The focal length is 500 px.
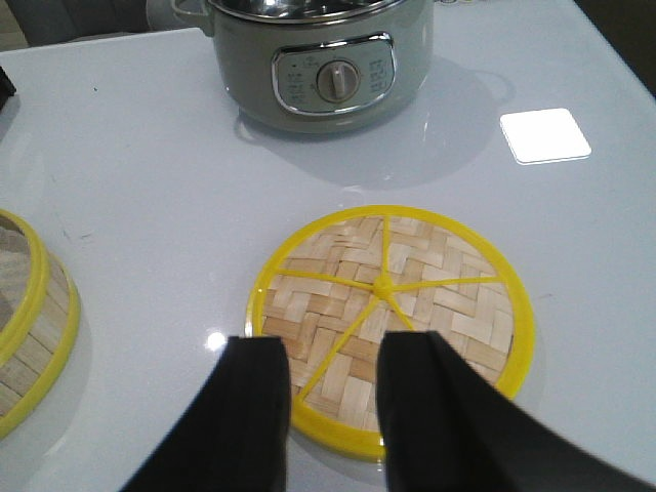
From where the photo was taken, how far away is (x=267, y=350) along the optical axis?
0.320 ft

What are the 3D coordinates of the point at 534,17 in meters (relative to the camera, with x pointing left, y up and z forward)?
(-0.281, 0.290, 0.682)

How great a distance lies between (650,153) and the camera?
0.504 meters

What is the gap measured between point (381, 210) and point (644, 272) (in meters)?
0.221

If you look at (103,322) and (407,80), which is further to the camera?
(407,80)

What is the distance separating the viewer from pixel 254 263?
46.0cm

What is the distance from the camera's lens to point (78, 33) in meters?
1.373

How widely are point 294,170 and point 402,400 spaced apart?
1.507 ft

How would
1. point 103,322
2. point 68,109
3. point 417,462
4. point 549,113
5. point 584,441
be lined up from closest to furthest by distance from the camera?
point 417,462 < point 584,441 < point 103,322 < point 549,113 < point 68,109

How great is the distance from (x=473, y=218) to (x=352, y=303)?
16.0cm

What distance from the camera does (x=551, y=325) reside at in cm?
39.6

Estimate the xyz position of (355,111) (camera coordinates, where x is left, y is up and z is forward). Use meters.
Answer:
(-0.031, 0.125, 0.512)

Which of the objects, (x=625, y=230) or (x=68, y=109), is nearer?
(x=625, y=230)

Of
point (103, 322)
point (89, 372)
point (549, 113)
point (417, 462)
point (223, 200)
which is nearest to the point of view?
point (417, 462)

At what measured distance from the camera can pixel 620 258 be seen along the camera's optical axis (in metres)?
0.429

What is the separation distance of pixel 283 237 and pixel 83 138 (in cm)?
29.6

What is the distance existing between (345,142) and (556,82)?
25.9 centimetres

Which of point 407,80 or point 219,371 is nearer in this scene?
point 219,371

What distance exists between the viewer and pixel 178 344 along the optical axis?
1.353ft

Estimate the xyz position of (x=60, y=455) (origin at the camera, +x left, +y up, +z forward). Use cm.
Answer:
(18.8, -15.8, 36.3)

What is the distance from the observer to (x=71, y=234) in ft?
1.643

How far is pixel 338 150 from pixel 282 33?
13.8 cm

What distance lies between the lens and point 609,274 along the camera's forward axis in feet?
1.379
